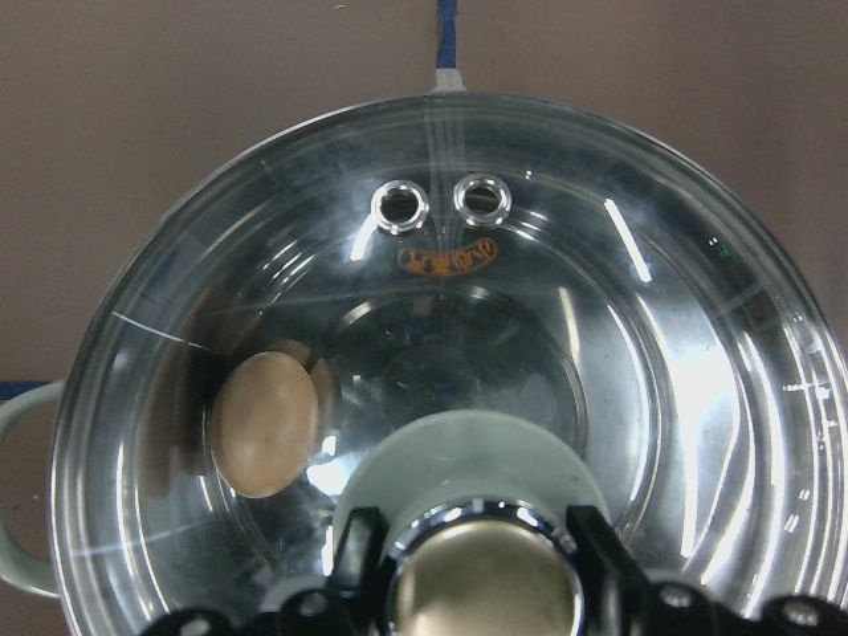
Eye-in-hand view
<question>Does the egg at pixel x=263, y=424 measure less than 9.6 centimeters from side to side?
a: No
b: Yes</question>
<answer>b</answer>
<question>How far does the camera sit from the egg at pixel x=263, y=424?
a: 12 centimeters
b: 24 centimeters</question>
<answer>b</answer>
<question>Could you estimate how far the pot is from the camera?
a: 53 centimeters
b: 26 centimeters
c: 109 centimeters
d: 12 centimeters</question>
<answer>b</answer>
